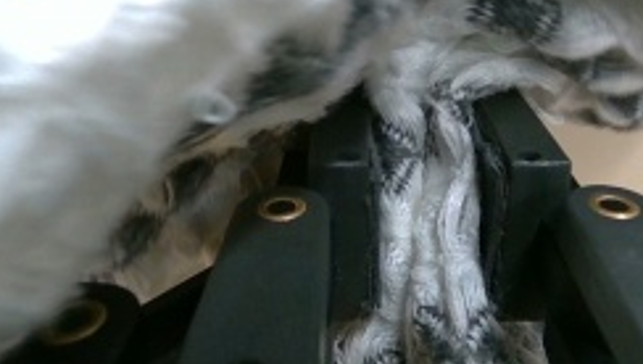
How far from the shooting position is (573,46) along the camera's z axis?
0.08 m

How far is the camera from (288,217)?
0.245 ft

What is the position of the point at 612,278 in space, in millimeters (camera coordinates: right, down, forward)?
(32, 11, 61)

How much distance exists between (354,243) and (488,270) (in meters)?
0.02

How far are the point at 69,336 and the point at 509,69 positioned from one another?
6.9cm

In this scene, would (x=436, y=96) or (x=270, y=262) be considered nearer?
(x=270, y=262)

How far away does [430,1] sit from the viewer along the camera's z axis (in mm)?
81

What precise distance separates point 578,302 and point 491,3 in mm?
43

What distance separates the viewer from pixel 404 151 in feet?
0.29

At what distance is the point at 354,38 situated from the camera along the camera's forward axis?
0.08 metres

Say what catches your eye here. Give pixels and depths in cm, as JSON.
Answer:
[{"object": "fuzzy cloth", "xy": [77, 17], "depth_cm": 5.7}]

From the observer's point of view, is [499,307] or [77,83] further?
[499,307]

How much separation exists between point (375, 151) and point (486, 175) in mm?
17

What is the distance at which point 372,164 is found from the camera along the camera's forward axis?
0.286 ft

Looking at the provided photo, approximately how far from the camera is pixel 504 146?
7.9 cm

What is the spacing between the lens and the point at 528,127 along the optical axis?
8.3 centimetres

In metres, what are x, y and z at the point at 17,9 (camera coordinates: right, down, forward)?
(-0.028, -0.016, 0.055)
